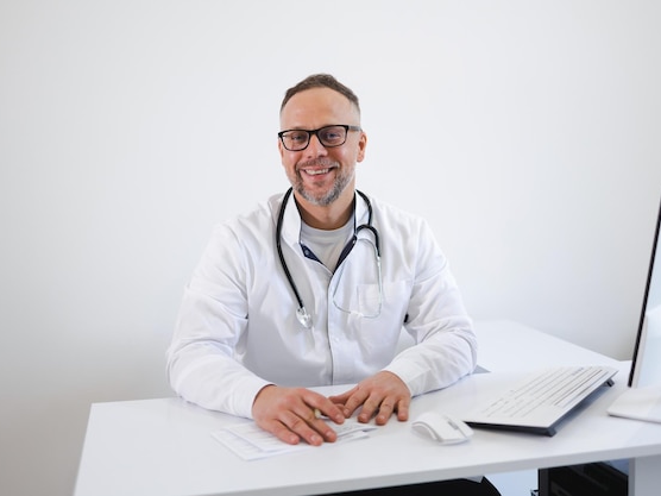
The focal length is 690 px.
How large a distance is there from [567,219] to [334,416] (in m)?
2.04

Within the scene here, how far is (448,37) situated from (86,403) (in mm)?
1968

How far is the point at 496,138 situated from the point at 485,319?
0.76 m

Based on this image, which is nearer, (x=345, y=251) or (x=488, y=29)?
(x=345, y=251)

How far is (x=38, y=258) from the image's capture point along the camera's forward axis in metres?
2.39

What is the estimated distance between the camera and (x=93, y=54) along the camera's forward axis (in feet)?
7.83

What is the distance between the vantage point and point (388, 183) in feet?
8.97

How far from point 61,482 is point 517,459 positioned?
1.89 m

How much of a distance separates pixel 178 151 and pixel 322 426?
152 centimetres

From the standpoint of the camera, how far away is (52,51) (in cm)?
235

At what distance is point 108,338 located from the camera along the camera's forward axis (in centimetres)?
247

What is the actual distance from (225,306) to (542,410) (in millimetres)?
815

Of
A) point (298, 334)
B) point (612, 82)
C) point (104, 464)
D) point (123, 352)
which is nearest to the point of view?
point (104, 464)

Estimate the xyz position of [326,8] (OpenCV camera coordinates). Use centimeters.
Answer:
(-2, -91, 263)

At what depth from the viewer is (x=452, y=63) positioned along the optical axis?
2786 millimetres

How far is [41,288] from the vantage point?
240 cm

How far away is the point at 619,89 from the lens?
118 inches

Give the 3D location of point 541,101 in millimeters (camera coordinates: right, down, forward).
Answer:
(890, -617, 2910)

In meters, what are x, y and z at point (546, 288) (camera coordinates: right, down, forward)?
(0.93, 0.18, 2.99)

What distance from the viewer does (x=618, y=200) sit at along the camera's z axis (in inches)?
120

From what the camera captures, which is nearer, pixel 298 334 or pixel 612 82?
pixel 298 334

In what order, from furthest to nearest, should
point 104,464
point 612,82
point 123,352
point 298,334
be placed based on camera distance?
point 612,82 > point 123,352 > point 298,334 > point 104,464

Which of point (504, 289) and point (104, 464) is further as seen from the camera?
point (504, 289)
